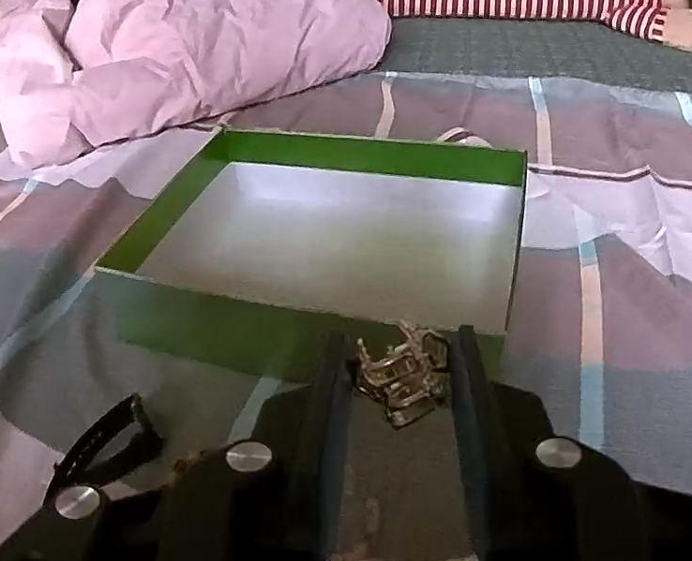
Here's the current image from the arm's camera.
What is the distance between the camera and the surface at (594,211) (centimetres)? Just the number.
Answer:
48.1
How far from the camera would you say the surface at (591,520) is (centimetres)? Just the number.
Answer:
6.3
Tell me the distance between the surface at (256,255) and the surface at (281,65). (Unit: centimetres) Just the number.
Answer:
32.2
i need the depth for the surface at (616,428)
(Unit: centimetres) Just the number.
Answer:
32.1
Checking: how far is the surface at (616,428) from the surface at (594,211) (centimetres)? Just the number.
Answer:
23.1
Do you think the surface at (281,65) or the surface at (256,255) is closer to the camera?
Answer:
surface at (256,255)
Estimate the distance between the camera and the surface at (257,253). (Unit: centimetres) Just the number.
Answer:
48.3
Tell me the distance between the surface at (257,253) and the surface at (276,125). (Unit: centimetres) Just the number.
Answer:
24.5
